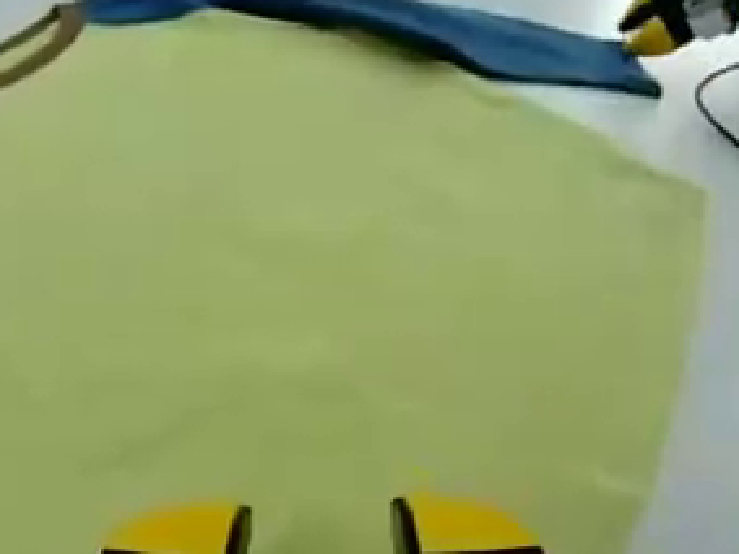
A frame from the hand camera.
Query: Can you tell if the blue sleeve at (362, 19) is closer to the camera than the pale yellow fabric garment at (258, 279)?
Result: No.
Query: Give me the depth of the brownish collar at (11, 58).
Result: About 27.8 centimetres.
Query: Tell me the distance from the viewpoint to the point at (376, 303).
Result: About 20.8 centimetres.
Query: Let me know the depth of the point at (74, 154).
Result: About 23.2 centimetres.
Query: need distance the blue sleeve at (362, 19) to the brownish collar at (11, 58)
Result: About 23.1 centimetres.
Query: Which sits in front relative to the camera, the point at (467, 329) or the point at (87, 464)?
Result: The point at (87, 464).
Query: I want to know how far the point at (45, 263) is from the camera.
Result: About 19.3 centimetres.
